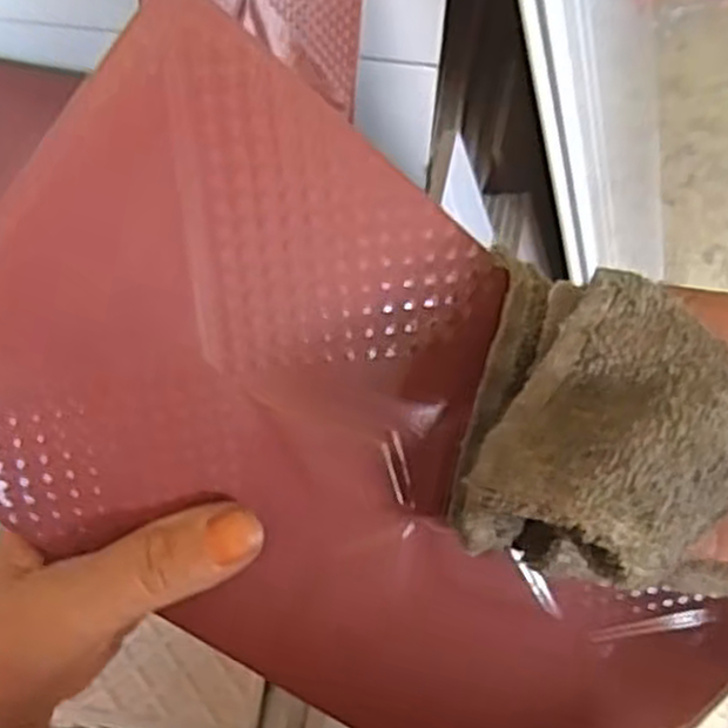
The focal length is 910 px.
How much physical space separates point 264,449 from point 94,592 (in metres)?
0.059

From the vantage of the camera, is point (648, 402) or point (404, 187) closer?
point (648, 402)

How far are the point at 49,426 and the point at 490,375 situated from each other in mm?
119

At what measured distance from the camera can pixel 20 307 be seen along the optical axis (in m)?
0.228

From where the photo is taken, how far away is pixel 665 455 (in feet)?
0.680

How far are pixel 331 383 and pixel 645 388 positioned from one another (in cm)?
8.1

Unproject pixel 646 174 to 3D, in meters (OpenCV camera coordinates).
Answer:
(0.380, -0.251, 1.276)

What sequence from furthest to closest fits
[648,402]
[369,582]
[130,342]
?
1. [369,582]
2. [130,342]
3. [648,402]

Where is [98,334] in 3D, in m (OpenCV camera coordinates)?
(-0.069, -0.007, 0.234)

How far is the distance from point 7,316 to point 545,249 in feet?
1.934

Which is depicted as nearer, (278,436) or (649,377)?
(649,377)

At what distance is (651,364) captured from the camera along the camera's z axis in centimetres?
21.5

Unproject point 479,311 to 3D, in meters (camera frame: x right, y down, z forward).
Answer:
(0.031, -0.013, 0.250)

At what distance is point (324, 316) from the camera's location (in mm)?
240

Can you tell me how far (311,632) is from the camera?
270 millimetres

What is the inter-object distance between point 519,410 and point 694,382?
0.040m

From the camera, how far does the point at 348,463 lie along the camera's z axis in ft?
0.835

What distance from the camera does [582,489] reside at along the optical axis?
20.2 centimetres

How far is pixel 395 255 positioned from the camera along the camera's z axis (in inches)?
9.53

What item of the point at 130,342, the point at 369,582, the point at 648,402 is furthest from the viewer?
the point at 369,582

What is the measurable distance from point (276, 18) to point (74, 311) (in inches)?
15.45

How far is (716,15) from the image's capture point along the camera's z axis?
6.375 feet

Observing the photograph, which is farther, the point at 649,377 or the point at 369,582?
the point at 369,582
